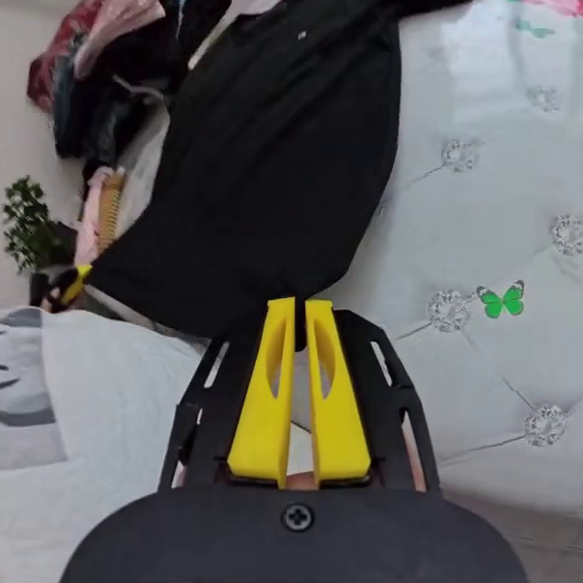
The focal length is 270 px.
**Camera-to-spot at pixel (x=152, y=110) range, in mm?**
894

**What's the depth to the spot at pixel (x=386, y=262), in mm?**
282

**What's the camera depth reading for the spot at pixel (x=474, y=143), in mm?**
232

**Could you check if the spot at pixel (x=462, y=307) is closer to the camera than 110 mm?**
no

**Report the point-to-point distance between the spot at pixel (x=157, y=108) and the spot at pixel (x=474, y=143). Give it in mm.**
1104

